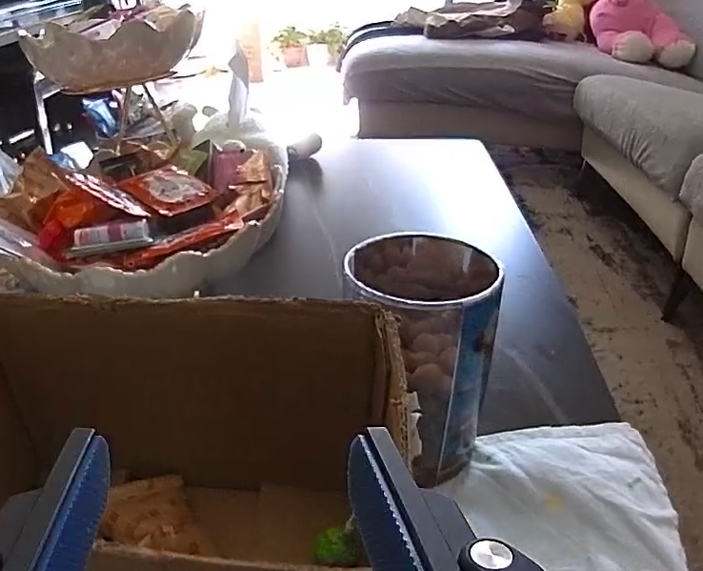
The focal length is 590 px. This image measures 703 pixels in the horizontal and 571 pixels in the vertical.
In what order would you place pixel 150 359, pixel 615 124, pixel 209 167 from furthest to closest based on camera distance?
1. pixel 615 124
2. pixel 209 167
3. pixel 150 359

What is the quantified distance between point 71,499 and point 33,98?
1.980 metres

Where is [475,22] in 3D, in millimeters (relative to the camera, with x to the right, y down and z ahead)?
(457, -880, 1840)

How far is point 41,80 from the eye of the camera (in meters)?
1.689

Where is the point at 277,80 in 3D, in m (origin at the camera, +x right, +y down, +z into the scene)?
(-0.431, -1.288, 3.526)

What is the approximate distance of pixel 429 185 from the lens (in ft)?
2.678

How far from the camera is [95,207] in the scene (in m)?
0.481

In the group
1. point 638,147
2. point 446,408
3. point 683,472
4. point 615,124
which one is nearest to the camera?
point 446,408

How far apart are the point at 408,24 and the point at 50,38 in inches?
69.33

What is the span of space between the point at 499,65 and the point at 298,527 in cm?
163.7

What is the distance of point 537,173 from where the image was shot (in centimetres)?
197.1

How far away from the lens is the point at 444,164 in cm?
88.9

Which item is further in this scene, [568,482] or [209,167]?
[209,167]

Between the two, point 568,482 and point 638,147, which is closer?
point 568,482

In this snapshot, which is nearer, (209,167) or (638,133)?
(209,167)

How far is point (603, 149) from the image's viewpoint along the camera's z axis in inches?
60.47

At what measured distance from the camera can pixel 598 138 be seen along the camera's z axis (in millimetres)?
1553

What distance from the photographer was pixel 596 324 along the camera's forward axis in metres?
1.217

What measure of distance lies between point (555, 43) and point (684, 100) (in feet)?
2.357

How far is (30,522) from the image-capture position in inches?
3.03

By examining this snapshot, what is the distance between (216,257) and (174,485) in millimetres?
177

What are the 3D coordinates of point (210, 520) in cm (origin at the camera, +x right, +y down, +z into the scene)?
(-8.1, 14.3, 32.9)

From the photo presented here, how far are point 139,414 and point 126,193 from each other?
10.56 inches
